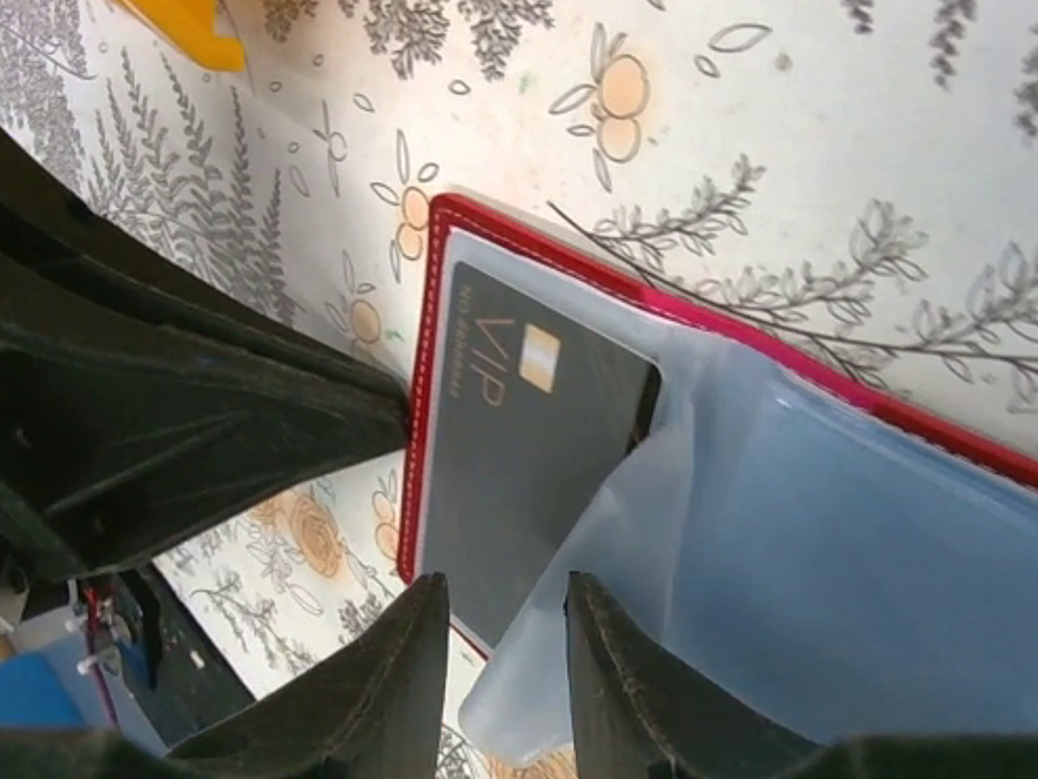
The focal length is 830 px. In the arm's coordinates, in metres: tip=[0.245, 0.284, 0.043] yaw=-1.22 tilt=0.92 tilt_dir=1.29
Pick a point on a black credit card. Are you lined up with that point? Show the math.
Black credit card: pixel (543, 402)
Going straight down, the gripper lands at: (547, 573)
Offset right in the picture ≈ -0.013 m
Offset up in the picture ≈ 0.028 m
Picture right, in the arm's axes = (cos(yaw), sin(yaw)) = (cos(-1.22), sin(-1.22)) = (0.344, -0.939)
Picture up, in the arm's axes = (-sin(yaw), cos(yaw)) = (0.939, 0.344)
Move = offset right · picture right + offset up · picture up = -0.013 · (0.344, -0.939) + 0.028 · (0.939, 0.344) = (0.022, 0.022) m
New position = tip + move = (0.245, 0.284) + (0.022, 0.022) = (0.267, 0.306) m
Length of the move = √(0.022² + 0.022²) = 0.031 m
Lined up (within 0.02 m)? 0.031 ≥ 0.02, so no
